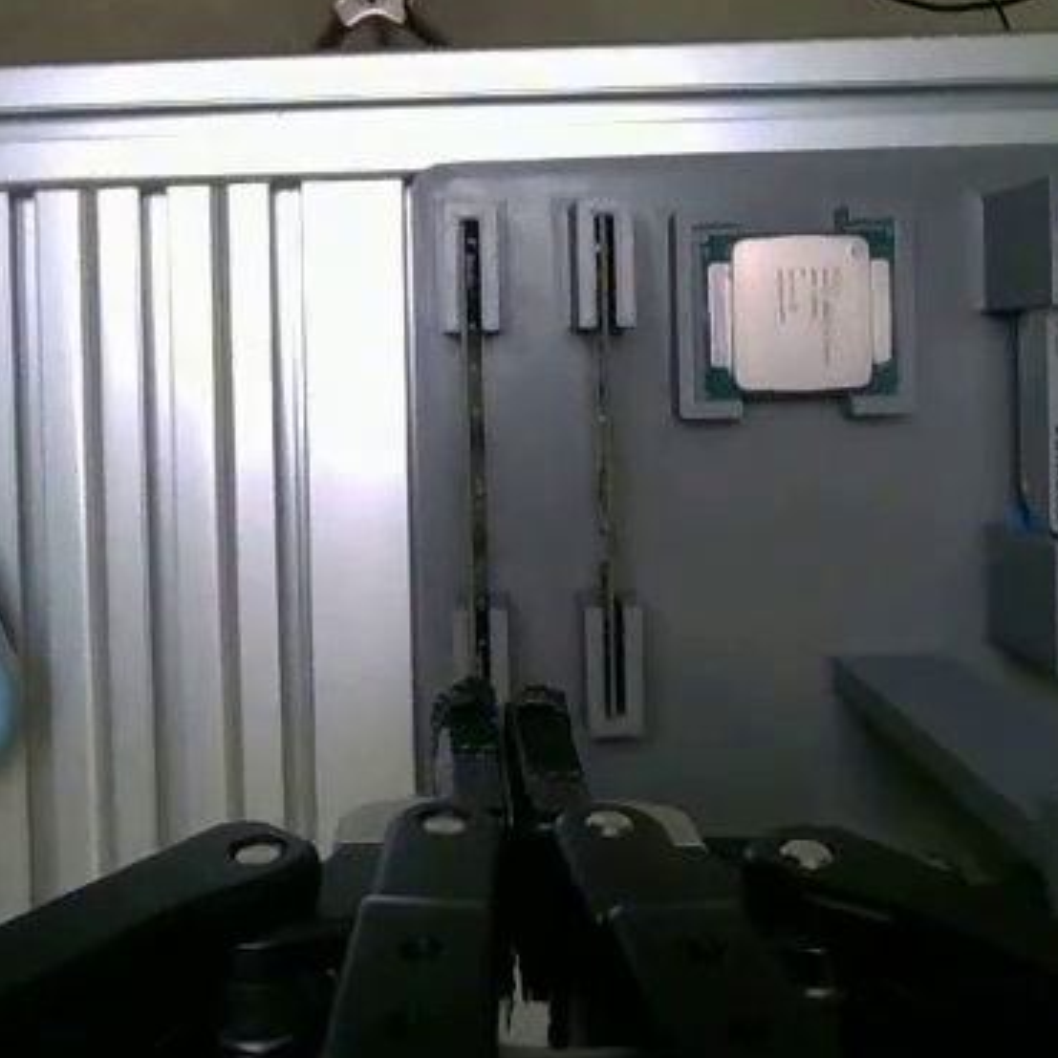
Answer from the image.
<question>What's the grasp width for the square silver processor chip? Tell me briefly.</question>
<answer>4.8 centimeters wide.</answer>
